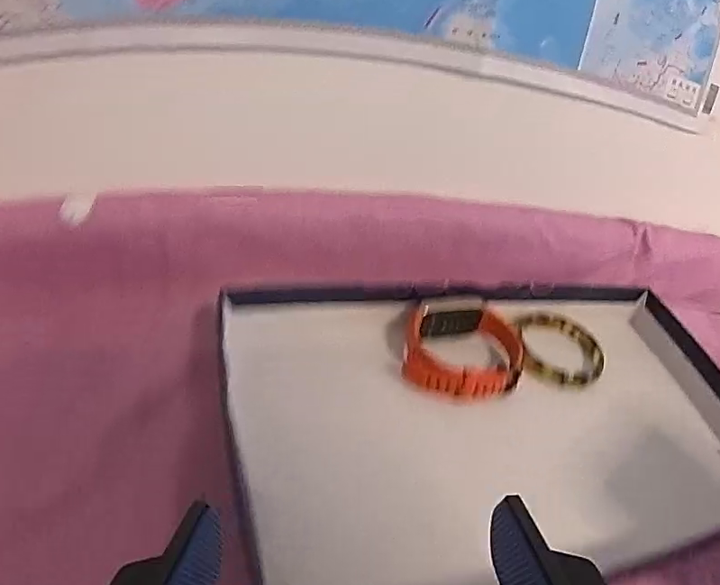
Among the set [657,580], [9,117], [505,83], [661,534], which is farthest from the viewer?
[505,83]

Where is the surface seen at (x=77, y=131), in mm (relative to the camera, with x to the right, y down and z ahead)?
(-175, -107, 308)

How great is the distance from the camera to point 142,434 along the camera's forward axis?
9.27 inches

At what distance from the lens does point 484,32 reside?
1.091 feet

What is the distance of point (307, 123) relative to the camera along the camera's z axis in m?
0.346

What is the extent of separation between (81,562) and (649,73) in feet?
1.564

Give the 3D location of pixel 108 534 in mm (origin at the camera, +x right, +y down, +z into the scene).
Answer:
(-101, 94, 190)

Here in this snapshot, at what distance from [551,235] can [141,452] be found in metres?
0.331

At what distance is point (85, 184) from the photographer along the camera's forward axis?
12.87 inches

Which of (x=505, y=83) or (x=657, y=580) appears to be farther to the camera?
(x=505, y=83)

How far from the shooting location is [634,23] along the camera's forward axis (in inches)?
13.56

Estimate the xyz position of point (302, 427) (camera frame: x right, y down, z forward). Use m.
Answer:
(-0.027, 0.062, 0.251)

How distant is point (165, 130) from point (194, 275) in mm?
97

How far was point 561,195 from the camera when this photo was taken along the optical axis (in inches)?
16.56

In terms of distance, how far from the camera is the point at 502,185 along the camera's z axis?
404 mm

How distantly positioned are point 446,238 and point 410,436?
175 mm

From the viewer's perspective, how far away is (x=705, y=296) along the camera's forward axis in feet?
1.595

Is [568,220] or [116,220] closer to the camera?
[116,220]

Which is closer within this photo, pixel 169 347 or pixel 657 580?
pixel 657 580

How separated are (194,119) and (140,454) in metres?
0.206

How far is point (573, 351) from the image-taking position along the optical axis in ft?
1.107

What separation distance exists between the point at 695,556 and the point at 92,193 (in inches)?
16.16

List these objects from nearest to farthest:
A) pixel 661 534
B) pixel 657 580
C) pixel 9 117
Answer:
pixel 657 580 < pixel 661 534 < pixel 9 117
